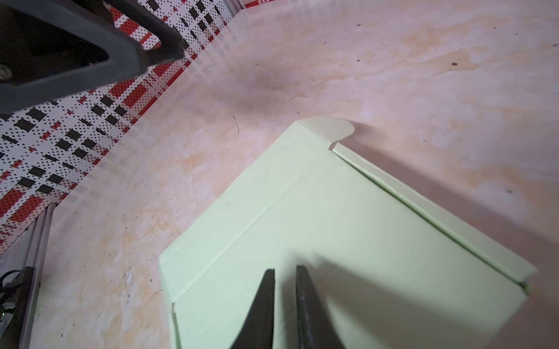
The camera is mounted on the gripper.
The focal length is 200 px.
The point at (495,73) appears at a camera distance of 15 centimetres.
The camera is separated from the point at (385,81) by 20 centimetres.
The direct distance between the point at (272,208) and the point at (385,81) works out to 17 centimetres.
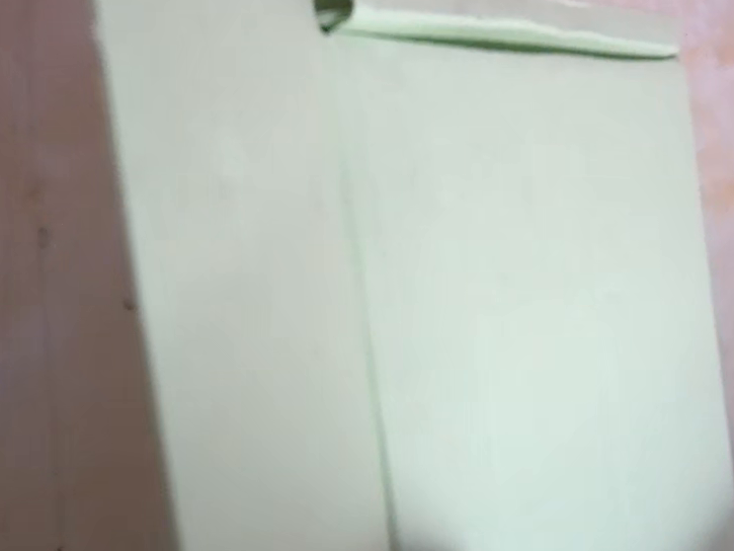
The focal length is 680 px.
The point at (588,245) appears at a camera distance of 11 centimetres.
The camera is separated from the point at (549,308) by 11 centimetres.
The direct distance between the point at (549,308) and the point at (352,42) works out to 5 centimetres.
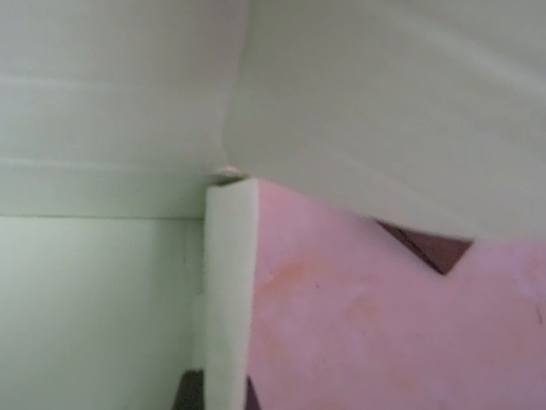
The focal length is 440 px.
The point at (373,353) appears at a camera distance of 16 centimetres.
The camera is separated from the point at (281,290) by 17 centimetres.
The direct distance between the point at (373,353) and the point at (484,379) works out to 3 centimetres.
